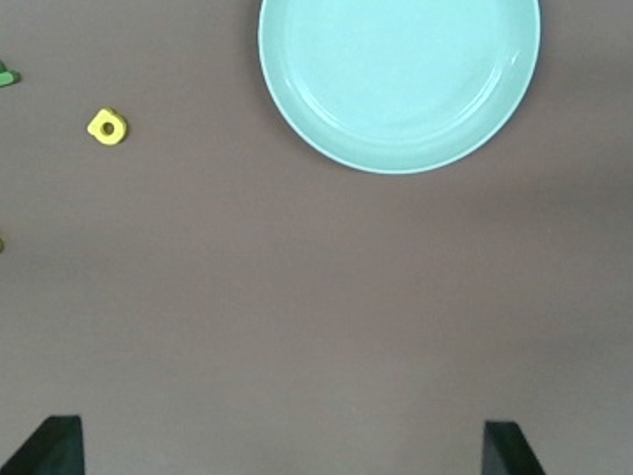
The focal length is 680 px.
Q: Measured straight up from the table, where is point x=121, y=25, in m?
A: 0.000m
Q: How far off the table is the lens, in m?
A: 0.510m
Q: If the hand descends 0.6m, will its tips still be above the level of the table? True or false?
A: false
